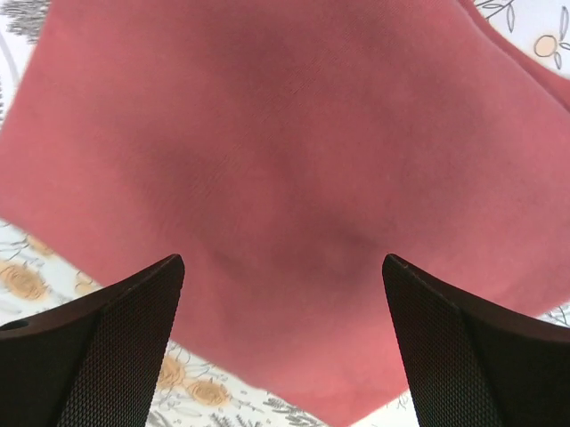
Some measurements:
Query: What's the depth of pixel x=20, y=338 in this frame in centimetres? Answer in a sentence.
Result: From the lens, pixel x=20, y=338 is about 6.1 cm away.
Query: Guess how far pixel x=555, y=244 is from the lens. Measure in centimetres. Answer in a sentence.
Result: Along the camera's viewing axis, pixel x=555, y=244 is 15.9 cm out.
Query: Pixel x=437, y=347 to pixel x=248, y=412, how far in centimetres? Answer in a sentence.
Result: Pixel x=437, y=347 and pixel x=248, y=412 are 21.4 cm apart.
